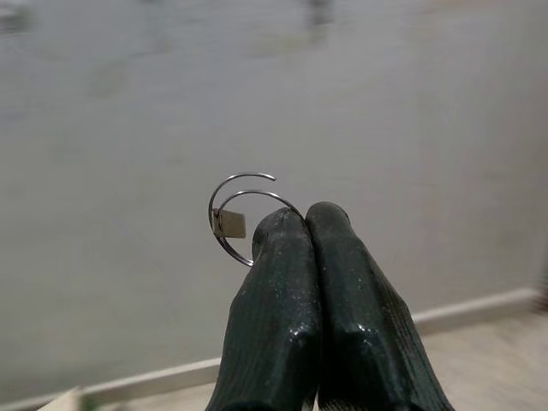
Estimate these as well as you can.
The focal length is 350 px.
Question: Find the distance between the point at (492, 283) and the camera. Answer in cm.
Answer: 87 cm

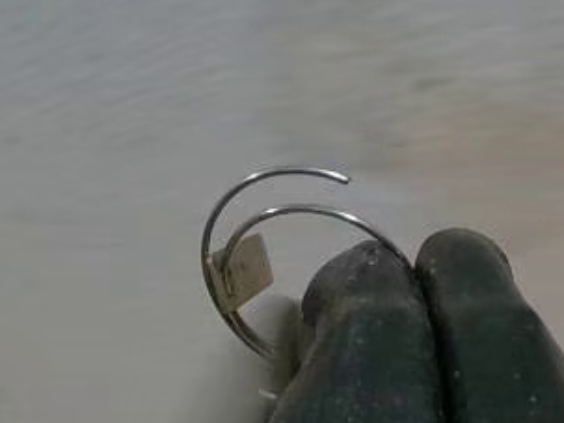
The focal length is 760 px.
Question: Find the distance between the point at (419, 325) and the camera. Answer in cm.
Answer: 7 cm

